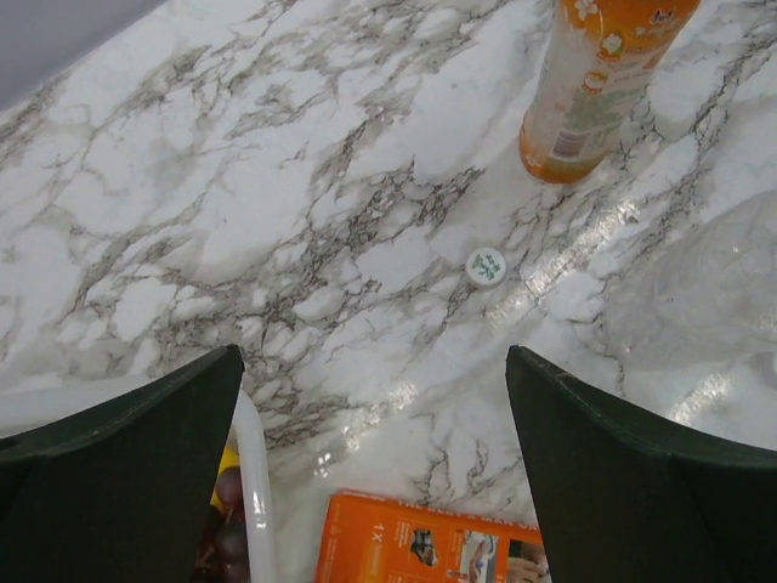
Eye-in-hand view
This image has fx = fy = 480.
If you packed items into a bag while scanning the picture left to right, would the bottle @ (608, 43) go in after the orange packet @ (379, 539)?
yes

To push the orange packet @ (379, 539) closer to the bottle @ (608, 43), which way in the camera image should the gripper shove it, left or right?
right

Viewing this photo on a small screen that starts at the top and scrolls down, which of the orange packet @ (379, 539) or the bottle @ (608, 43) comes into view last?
the orange packet

